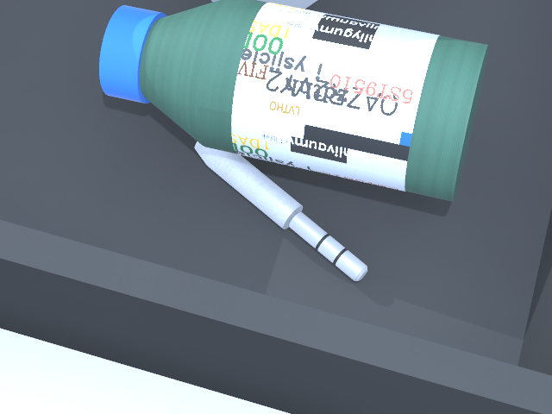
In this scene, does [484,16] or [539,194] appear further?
[484,16]

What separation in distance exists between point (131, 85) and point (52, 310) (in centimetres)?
7.9

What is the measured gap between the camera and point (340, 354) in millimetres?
276

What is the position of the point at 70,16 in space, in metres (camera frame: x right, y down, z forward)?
(-0.074, -0.068, 0.401)

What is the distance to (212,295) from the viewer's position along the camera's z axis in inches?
11.12

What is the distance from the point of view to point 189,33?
1.122 feet

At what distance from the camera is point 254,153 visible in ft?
1.144

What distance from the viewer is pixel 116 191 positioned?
0.373m

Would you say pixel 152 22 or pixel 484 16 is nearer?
pixel 152 22

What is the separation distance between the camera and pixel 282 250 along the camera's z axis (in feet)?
1.197

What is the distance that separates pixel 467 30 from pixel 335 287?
11.0 cm

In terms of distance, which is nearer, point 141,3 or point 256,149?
point 256,149

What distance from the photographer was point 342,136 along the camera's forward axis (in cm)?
33.1

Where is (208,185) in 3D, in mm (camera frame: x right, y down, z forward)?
(-23, -7, 374)

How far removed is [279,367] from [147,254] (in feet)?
0.263

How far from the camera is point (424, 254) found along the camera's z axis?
36.5 centimetres

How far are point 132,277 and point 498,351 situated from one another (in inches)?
5.09
